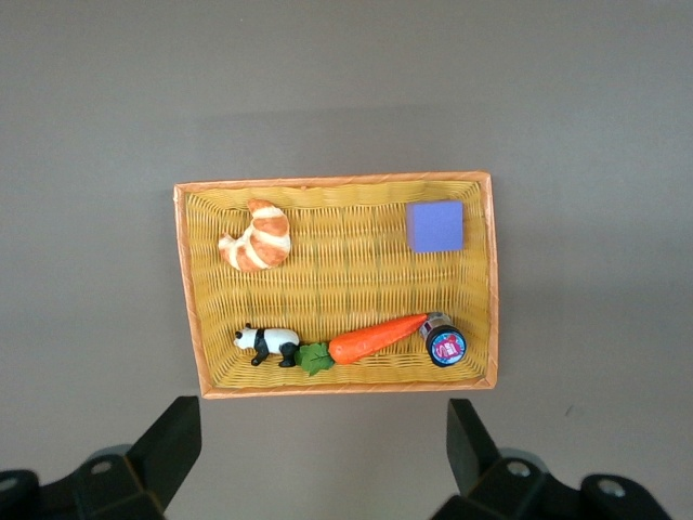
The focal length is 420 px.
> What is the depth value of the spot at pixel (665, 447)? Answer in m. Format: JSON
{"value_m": 0.637}
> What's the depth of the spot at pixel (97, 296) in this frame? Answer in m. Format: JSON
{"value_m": 0.604}
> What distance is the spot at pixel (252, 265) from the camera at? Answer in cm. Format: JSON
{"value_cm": 55.3}
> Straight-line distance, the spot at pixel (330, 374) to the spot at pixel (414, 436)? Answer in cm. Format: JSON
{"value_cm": 17.6}
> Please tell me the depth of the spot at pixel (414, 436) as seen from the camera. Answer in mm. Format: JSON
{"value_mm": 635}
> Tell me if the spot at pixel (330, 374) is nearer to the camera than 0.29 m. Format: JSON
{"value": false}
